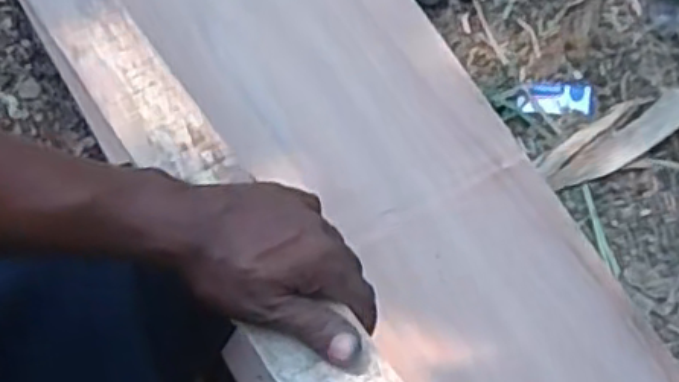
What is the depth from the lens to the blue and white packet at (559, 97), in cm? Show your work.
Edge pixels: (513, 99), (595, 100)
Real span parallel to the image plane ≈ 8.0 cm
Span in pixels = sqrt((595 - 513)^2 + (100 - 99)^2) = 82 px
Focal length ≈ 890 px
Depth = focal length * real span / span in pixels = 890 * 8.0 / 82 = 86.8 cm
